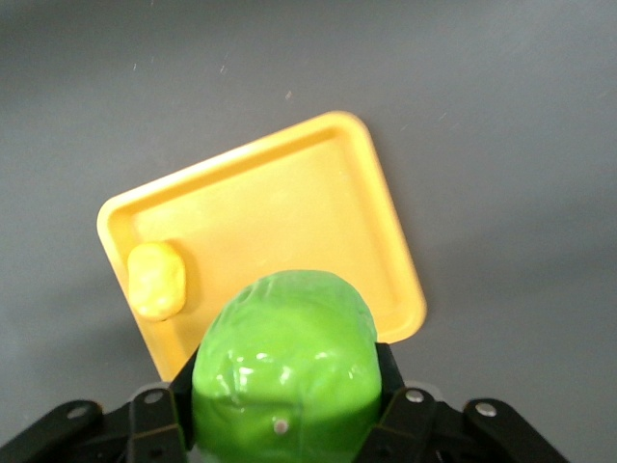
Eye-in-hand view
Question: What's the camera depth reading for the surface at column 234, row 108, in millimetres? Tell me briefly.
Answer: 427 mm from the camera.

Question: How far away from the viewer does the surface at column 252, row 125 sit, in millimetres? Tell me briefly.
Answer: Depth: 428 mm.

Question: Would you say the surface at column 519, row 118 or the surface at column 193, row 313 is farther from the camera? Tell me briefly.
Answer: The surface at column 193, row 313 is more distant.

